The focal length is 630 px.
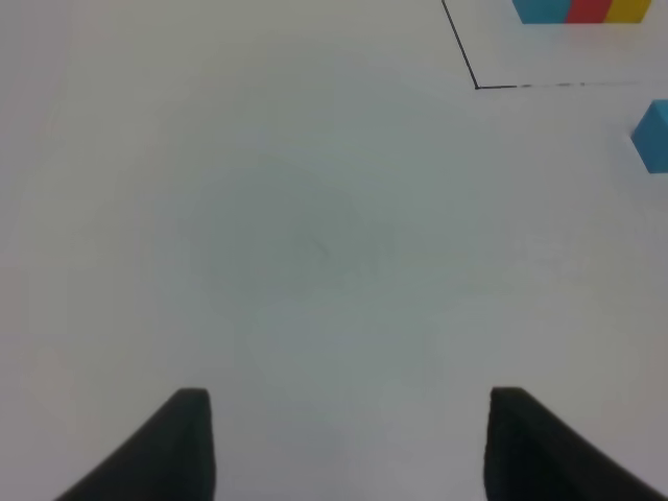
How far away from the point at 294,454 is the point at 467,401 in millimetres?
107

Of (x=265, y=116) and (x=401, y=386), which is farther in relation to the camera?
(x=265, y=116)

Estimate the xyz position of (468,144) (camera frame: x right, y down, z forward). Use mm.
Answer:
(108, -82, 508)

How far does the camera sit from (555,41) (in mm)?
597

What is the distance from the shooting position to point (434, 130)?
51.4 centimetres

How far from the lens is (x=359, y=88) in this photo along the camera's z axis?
0.54m

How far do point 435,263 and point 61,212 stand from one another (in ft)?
0.85

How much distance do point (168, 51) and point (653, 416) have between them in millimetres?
456

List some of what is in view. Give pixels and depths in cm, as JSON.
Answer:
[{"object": "blue cube", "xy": [653, 136], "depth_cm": 49.7}]

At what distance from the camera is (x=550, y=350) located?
40.4 cm

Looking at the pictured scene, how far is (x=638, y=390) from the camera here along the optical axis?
39.2 cm

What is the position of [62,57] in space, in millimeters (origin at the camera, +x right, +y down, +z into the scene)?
(-223, -156, 529)

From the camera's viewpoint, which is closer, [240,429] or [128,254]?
[240,429]

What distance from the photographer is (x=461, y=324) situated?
410mm

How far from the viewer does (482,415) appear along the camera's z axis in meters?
0.37

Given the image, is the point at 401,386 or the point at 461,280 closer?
the point at 401,386

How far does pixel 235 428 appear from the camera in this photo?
35.8 centimetres

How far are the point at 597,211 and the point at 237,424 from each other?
30.5 cm
